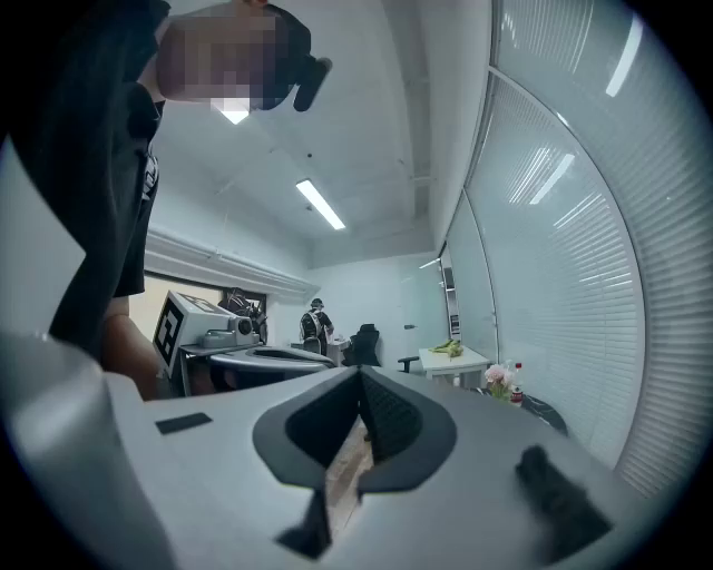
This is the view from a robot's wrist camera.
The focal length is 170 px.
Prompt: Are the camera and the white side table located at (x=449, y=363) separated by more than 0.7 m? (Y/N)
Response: Y

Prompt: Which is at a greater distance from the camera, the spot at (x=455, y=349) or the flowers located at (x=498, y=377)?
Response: The spot at (x=455, y=349)

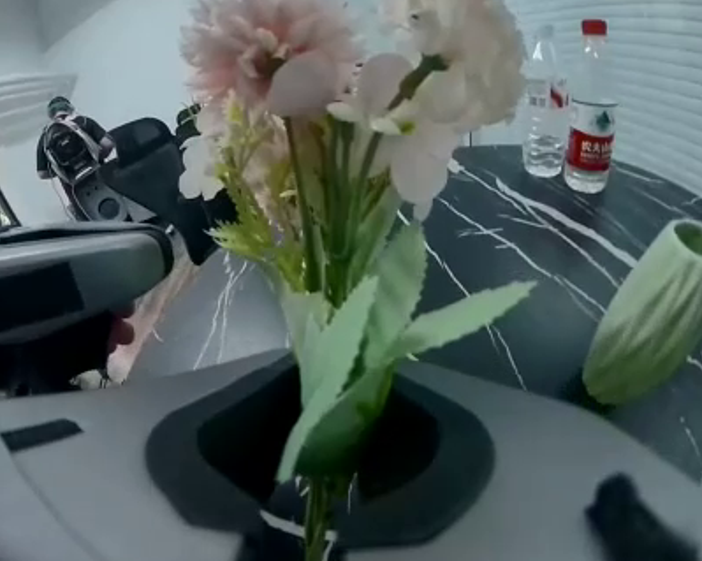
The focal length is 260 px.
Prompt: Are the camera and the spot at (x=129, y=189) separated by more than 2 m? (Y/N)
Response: N

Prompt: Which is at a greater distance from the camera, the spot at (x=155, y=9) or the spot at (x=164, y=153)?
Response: The spot at (x=155, y=9)

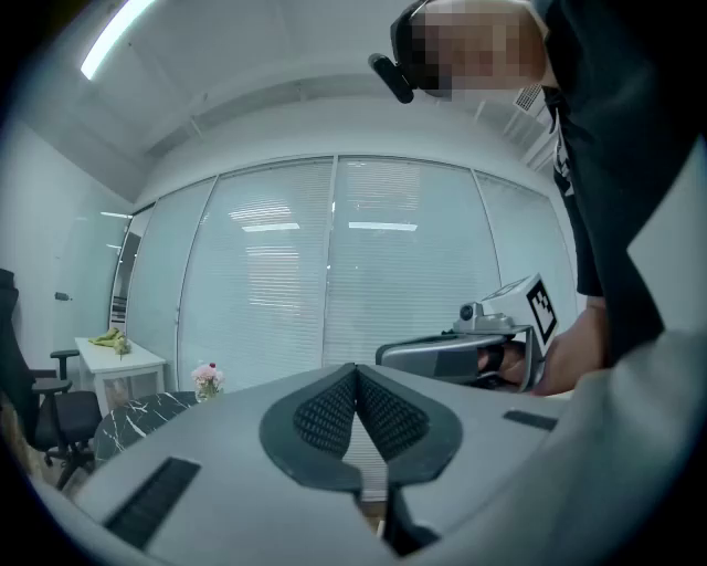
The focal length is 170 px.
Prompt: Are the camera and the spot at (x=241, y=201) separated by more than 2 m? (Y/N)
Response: N

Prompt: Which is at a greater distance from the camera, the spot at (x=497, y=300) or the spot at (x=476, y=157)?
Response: The spot at (x=476, y=157)

